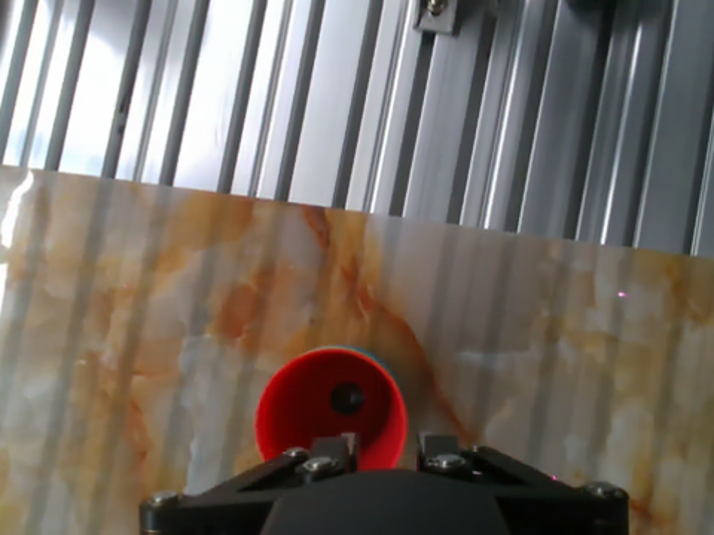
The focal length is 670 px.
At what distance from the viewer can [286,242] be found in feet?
1.51

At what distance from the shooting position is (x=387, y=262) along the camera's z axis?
0.46 m

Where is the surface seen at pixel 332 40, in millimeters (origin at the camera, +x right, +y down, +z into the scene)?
(-17, -157, 467)

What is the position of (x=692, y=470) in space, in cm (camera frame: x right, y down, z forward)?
(22.1, 13.4, 43.3)

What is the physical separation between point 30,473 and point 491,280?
334mm

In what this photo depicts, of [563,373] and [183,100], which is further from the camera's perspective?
[183,100]

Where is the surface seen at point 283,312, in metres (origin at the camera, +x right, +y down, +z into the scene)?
(-0.050, 0.031, 0.458)

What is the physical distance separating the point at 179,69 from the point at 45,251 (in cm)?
15.5

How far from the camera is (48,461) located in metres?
0.46

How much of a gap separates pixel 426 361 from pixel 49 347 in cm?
25.4

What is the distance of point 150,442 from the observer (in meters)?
0.46

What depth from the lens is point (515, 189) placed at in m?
0.45

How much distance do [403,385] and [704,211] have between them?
234mm

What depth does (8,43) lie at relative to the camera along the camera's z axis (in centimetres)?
48.3

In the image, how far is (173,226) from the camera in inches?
18.38

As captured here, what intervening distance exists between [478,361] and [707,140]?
0.22 metres

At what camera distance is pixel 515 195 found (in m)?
0.45

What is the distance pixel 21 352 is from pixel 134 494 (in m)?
0.12

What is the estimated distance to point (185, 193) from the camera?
0.47 m

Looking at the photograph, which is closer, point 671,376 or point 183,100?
point 671,376

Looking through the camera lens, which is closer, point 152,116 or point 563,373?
point 563,373
